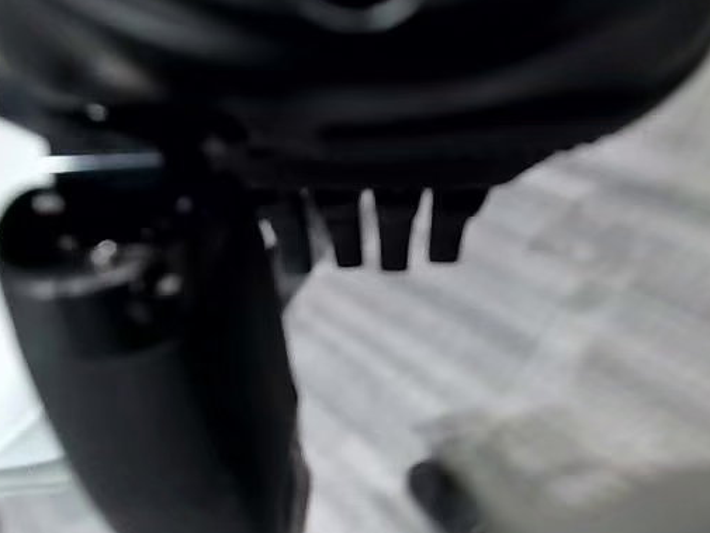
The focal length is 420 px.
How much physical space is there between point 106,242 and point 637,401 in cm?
61.8

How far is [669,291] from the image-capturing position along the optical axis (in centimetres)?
53.3

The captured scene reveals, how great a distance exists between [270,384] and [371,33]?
0.194 ft

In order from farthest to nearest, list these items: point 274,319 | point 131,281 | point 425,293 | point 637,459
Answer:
1. point 425,293
2. point 637,459
3. point 274,319
4. point 131,281

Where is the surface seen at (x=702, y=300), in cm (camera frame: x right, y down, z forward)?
(44.6, 4.3, 51.5)

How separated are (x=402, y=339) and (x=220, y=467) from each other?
616mm

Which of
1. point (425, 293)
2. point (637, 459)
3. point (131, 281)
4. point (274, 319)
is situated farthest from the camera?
point (425, 293)

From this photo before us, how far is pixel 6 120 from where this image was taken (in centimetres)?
7.2

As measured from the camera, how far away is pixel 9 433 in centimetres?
54.2

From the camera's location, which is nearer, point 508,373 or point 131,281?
point 131,281

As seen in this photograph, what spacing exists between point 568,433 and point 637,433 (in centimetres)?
7.9

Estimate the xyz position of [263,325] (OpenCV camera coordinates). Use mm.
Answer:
(-16, 11, 77)

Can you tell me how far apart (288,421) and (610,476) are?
1.833ft

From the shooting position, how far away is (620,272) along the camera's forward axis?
1.858ft

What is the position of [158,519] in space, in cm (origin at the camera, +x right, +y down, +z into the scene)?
(-3.5, 4.5, 7.7)

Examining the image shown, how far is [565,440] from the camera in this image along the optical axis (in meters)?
0.522

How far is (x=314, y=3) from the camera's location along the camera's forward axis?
0.155 ft

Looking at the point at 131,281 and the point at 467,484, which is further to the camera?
the point at 467,484

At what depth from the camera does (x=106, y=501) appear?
2.92 inches

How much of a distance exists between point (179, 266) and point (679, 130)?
29.77 inches

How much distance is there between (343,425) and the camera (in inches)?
26.34

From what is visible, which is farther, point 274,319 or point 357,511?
point 357,511

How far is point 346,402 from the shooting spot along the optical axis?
2.236ft
